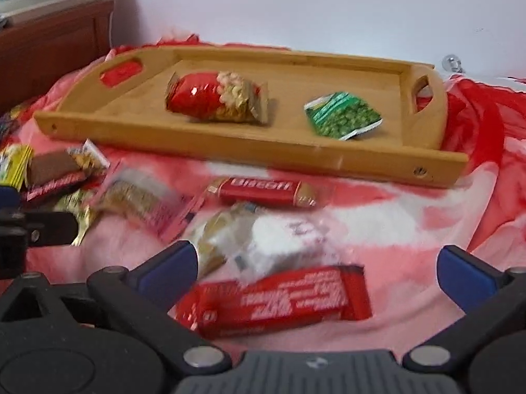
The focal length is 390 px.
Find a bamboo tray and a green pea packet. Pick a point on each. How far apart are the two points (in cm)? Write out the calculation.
Bamboo tray: at (78, 117), depth: about 28.3 cm
Green pea packet: at (338, 115), depth: about 29.3 cm
Offset across the image: about 21.9 cm
Depth offset = 29.3 - 28.3 = 1.0 cm
Total distance = sqrt(offset across the image^2 + depth offset^2) = sqrt(21.9^2 + 1.0^2) = 21.9 cm
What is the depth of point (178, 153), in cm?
28.1
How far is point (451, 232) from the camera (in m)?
0.214
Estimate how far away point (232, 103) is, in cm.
30.1
